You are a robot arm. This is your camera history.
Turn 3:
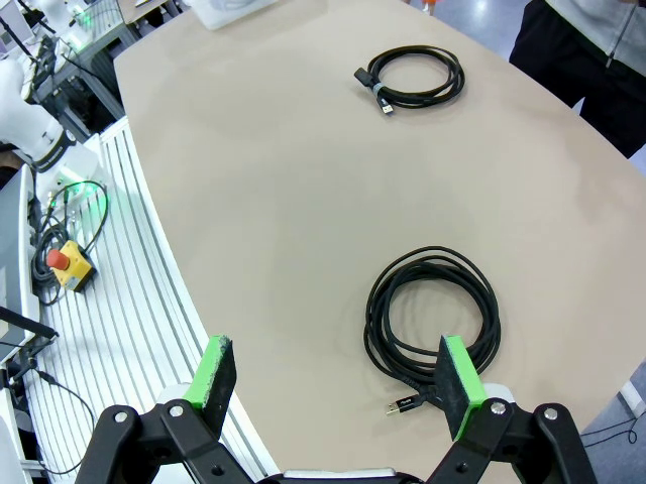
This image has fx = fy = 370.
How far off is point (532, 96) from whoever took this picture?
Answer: 45.2 cm.
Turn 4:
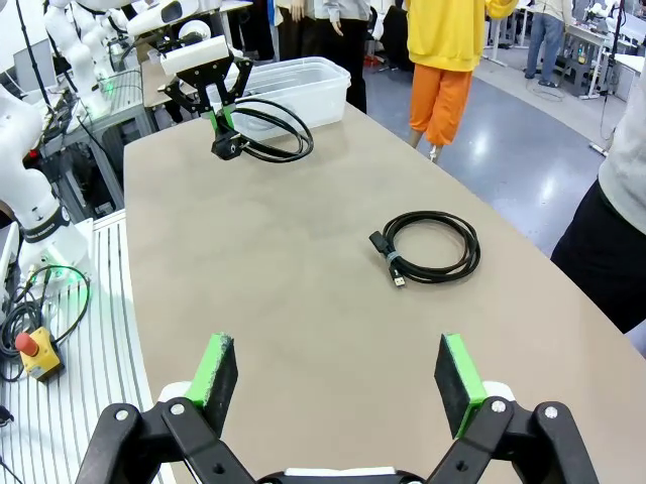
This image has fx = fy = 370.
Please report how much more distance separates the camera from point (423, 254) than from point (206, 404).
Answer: Point (423, 254) sits 43.5 cm further back.
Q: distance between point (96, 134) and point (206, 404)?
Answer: That's roughly 191.7 cm.
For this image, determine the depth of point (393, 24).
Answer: Approximately 318.8 cm.
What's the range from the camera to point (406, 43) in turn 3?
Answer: 54.7 cm from the camera.
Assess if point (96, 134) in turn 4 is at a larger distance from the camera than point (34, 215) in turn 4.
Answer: yes
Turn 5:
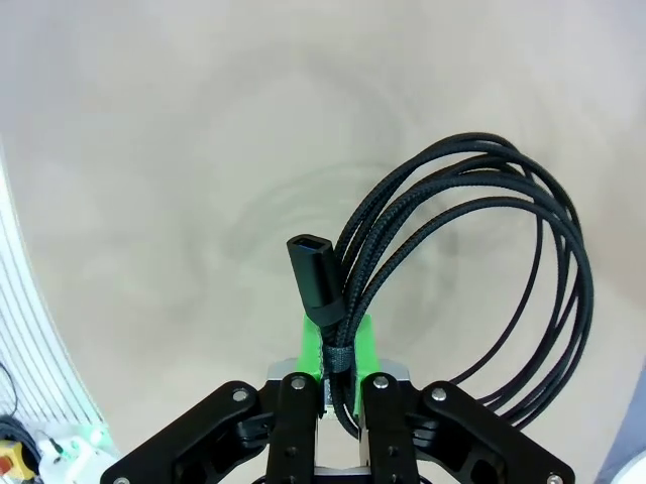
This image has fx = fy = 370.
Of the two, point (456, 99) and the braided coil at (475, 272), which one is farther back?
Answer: The braided coil at (475, 272), I'd say.
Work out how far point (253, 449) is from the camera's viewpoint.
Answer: Around 10.0 cm.
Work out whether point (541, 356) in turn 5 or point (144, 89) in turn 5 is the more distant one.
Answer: The more distant is point (144, 89) in turn 5.
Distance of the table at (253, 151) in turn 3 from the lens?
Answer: Somewhere near 50.5 cm.
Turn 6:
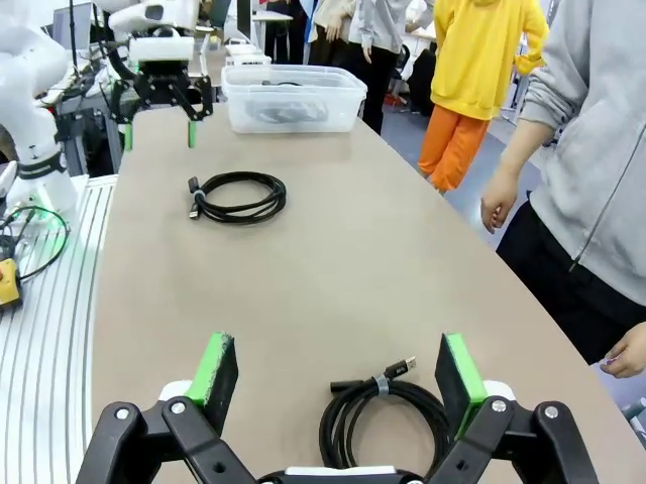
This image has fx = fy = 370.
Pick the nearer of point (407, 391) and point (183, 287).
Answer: Point (407, 391) is nearer the lens.
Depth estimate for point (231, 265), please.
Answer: Somewhere near 47.3 cm.
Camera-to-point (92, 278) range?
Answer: The depth is 60.6 cm.
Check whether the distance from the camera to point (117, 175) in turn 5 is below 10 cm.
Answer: no
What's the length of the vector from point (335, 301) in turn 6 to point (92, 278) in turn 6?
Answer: The distance is about 49.2 cm.
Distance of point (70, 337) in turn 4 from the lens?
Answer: Estimated at 61.9 cm.
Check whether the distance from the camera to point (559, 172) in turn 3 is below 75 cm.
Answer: yes
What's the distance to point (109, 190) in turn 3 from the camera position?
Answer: About 76.9 cm from the camera.
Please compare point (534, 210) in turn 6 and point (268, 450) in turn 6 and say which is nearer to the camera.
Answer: Point (268, 450) in turn 6 is in front.
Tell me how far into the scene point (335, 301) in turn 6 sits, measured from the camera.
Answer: It's 44.6 cm away.
